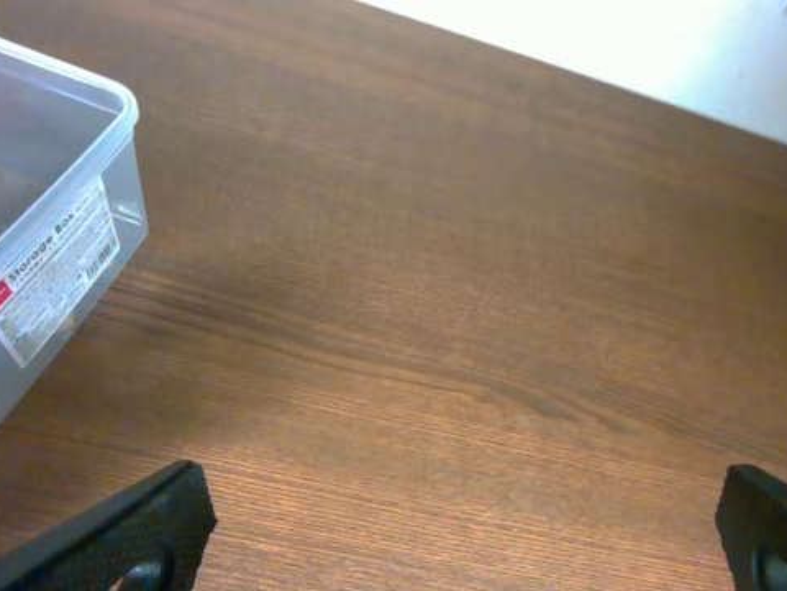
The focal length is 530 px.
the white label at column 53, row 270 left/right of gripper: Left.
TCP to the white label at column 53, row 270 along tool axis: 6.0 inches.
